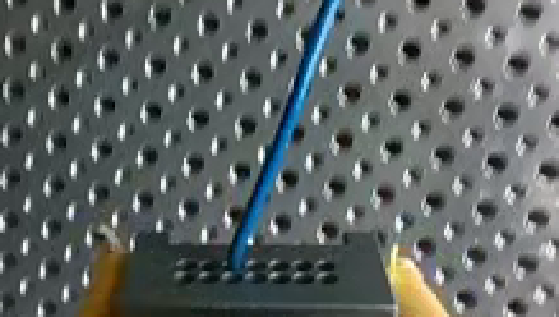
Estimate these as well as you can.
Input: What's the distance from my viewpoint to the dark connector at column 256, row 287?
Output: Roughly 4.5 inches
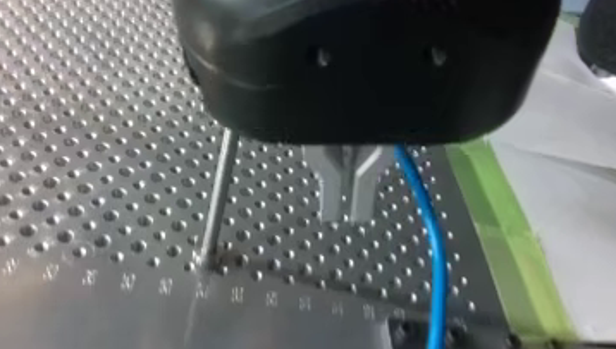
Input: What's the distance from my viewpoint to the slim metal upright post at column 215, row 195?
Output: Roughly 10.9 inches
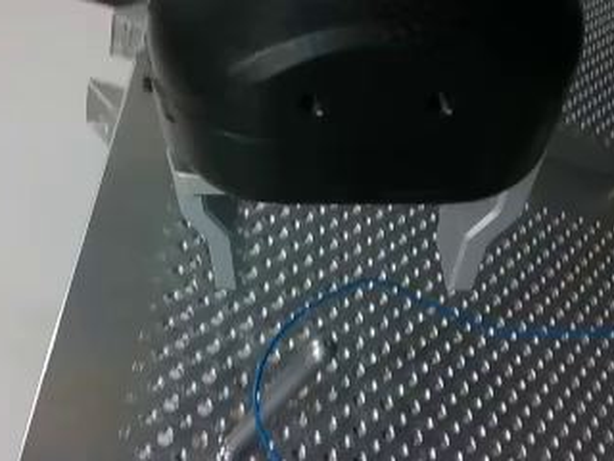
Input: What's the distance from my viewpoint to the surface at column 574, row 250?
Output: Roughly 20.9 inches
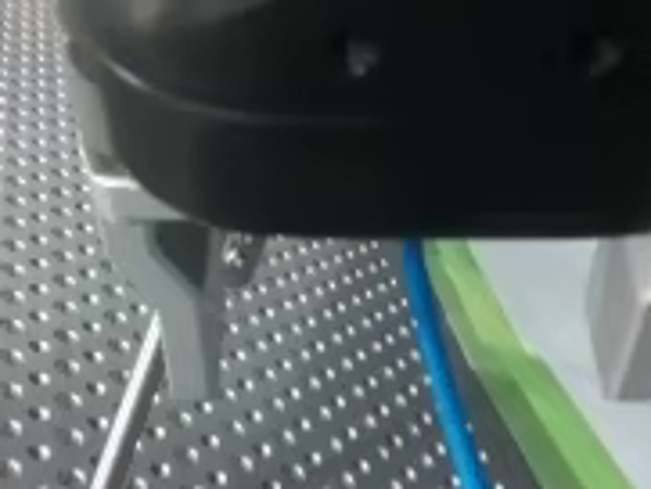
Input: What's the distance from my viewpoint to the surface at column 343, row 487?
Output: Roughly 15.3 inches
